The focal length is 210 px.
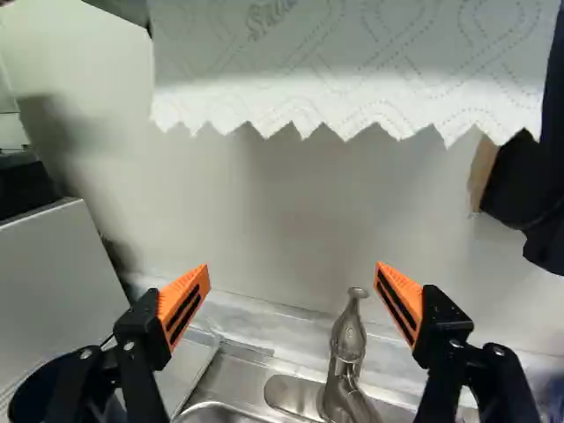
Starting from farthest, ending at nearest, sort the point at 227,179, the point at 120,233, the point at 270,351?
the point at 120,233
the point at 270,351
the point at 227,179

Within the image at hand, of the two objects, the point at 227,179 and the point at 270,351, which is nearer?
the point at 227,179

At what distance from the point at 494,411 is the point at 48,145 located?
2.443ft

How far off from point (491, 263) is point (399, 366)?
0.239 meters

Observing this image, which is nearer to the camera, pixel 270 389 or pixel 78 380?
pixel 78 380

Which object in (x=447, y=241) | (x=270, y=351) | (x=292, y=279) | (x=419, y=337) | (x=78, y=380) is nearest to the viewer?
(x=78, y=380)

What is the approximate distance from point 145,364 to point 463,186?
354mm

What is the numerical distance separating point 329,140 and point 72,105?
1.572 feet

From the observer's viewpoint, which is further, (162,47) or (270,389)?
(270,389)

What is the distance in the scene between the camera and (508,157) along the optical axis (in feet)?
0.751

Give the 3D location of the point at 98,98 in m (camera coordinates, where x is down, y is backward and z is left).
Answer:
(-0.211, -0.361, 0.335)

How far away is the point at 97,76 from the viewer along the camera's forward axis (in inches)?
13.58

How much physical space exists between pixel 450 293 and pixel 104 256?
0.634m

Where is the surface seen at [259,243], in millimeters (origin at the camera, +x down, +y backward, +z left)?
(45, -393, 57)

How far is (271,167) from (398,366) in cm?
42.0

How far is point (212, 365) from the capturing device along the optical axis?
423 millimetres

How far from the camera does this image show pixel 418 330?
11.3cm

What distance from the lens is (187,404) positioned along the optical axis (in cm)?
36.3

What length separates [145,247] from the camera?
0.484 m

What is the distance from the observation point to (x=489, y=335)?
0.343 meters

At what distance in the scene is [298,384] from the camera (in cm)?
38.2

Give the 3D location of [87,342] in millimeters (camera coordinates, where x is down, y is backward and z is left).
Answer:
(244, -407, 400)

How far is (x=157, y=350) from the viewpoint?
0.113m
